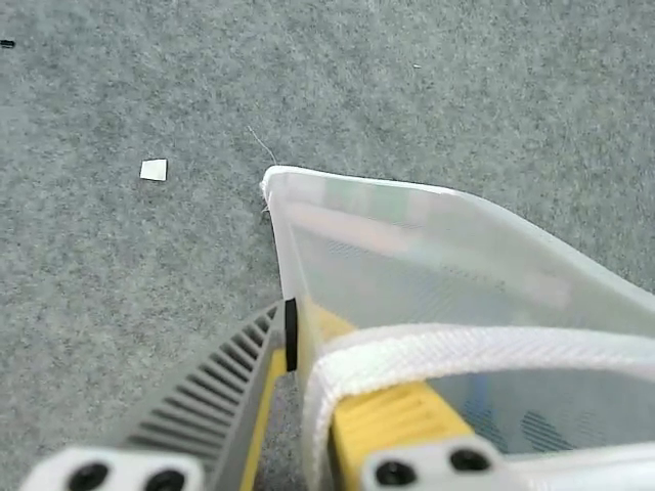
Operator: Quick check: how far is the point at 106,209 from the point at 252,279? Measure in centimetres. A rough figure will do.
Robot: About 9 cm, straight-line.
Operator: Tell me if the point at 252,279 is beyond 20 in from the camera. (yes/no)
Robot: no
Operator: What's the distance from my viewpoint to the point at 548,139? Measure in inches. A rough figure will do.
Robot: Approximately 13 in.
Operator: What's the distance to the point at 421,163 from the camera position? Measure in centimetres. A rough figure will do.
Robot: It's 31 cm away.
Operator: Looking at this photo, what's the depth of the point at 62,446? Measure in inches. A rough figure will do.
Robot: Its depth is about 10 in.
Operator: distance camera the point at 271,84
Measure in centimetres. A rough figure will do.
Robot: About 29 cm from the camera.
